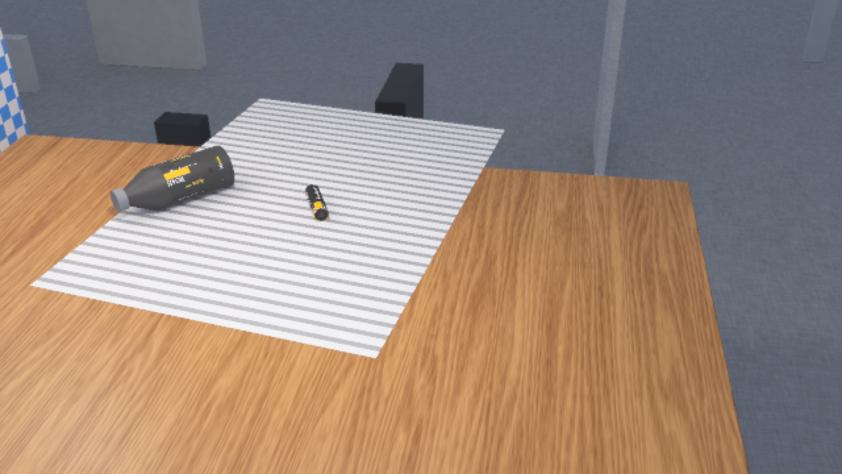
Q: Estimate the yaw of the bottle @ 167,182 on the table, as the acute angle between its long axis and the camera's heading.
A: 51 deg.
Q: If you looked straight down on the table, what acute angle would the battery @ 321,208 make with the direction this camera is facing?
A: 17 deg.
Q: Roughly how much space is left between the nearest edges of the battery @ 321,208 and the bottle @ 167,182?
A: 10 cm.
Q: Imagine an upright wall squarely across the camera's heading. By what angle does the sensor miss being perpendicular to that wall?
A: 58 deg.
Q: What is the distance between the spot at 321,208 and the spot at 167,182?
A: 21 cm.
